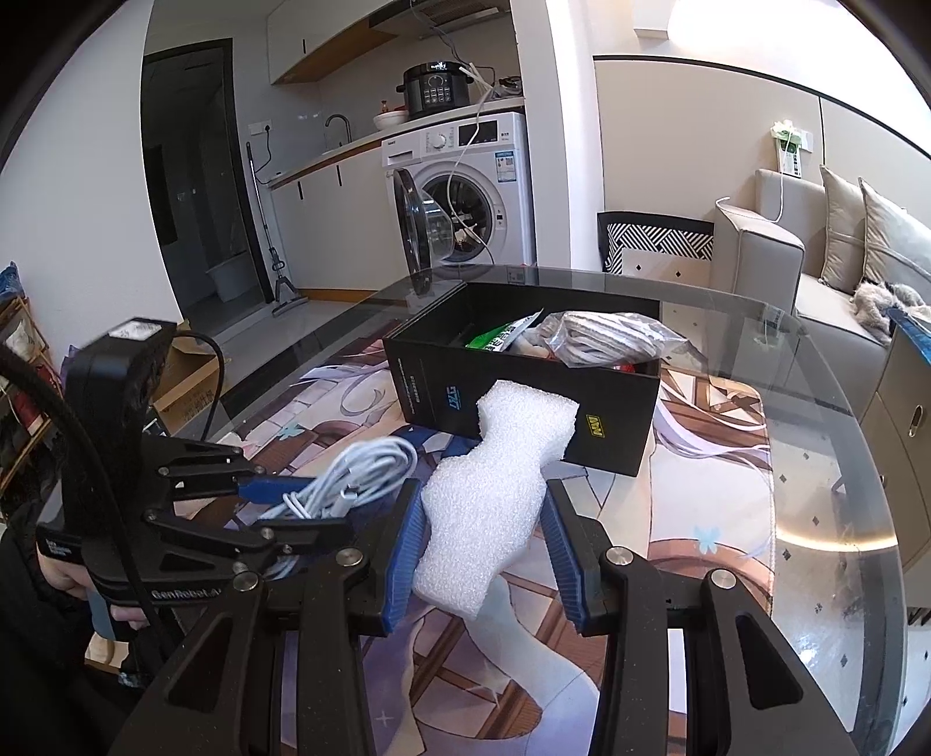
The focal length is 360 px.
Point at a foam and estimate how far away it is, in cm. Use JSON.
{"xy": [483, 499], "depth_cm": 10.9}
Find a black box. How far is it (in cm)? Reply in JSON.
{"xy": [441, 379], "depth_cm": 23.1}
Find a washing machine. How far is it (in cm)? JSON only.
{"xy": [489, 190], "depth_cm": 106.6}
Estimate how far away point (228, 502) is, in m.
0.218
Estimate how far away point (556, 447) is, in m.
0.132
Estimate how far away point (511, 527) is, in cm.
10.4
